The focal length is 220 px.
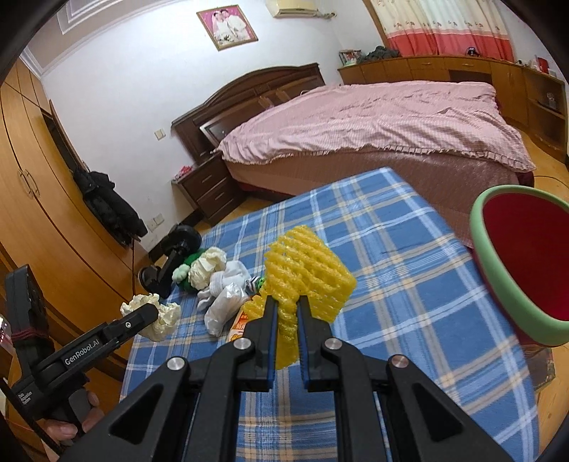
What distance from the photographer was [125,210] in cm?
120.1

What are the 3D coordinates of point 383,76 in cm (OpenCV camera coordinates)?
(133.2, -232.7, 207.0)

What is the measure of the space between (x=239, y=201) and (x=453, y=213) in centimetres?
166.1

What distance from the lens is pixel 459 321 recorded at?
5.88 inches

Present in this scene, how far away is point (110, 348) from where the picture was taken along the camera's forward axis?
0.349ft

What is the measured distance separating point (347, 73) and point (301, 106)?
1.674 meters

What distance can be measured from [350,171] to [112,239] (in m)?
1.436

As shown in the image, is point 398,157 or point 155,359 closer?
point 155,359

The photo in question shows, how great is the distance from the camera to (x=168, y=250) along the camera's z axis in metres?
0.431

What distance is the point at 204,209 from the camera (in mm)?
1721

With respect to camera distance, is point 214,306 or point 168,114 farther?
point 168,114

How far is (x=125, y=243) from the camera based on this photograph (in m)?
1.263

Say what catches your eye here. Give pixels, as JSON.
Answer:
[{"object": "yellow foam fruit net", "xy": [305, 269]}]

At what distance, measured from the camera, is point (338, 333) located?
0.673 ft

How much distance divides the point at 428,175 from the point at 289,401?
727mm

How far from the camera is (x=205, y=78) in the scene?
5.194ft

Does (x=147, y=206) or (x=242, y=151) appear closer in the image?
(x=242, y=151)

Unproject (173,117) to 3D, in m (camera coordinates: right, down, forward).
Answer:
(-1.035, -1.199, 1.568)
